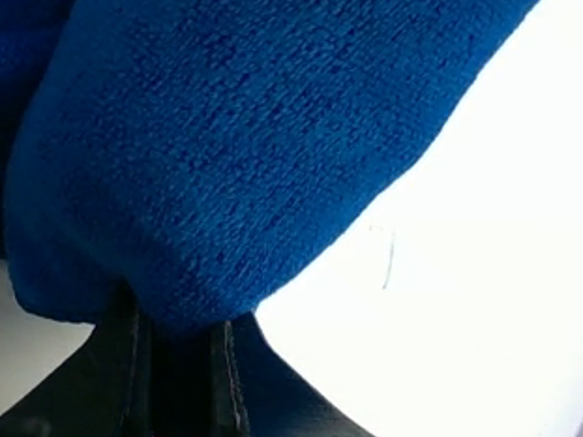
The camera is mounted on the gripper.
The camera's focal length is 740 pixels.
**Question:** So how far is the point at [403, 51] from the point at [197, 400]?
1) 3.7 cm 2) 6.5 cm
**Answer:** 2

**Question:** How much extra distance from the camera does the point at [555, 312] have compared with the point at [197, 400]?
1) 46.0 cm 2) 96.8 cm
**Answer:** 1

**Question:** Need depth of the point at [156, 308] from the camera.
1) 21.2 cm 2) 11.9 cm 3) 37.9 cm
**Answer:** 2

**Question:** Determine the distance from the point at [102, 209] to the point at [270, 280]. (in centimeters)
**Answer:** 2.9 cm

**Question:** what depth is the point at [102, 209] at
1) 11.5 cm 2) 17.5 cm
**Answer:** 1

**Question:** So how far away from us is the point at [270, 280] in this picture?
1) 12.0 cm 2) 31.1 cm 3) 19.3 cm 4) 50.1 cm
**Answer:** 1

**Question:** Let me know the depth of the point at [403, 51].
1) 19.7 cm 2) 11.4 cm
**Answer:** 2

